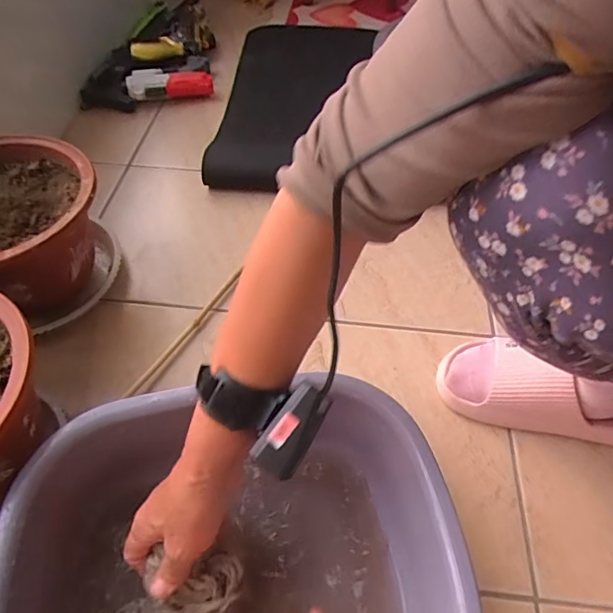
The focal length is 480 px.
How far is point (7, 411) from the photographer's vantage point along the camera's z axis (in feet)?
1.280

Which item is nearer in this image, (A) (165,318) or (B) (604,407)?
(B) (604,407)

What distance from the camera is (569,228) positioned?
21.6cm

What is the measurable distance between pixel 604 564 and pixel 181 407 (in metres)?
0.440

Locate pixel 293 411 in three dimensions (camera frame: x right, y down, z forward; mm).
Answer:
(-9, 75, 344)

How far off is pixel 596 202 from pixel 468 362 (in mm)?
392

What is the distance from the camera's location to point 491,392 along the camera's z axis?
0.541 metres

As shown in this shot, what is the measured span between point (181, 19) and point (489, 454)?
1.078 m

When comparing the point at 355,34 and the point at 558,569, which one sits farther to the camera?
the point at 355,34

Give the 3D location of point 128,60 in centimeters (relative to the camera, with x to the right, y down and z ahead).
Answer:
(-34.9, -48.2, 93.8)

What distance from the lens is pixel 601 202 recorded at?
0.675 ft

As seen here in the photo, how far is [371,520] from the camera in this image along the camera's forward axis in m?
0.483

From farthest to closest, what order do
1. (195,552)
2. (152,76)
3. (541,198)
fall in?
1. (152,76)
2. (195,552)
3. (541,198)

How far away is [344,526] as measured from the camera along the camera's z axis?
480 mm

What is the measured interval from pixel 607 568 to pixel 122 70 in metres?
1.064

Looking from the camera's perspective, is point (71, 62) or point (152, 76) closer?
point (152, 76)

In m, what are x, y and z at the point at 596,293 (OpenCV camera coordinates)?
(0.141, -0.006, 0.232)

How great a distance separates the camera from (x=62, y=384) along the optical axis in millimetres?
595

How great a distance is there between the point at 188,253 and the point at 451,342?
0.403 metres

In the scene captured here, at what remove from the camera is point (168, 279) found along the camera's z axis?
68.6cm

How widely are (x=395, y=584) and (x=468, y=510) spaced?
0.373ft

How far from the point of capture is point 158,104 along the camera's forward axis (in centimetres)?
91.6

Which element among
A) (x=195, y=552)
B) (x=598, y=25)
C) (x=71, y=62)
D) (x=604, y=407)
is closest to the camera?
(x=598, y=25)
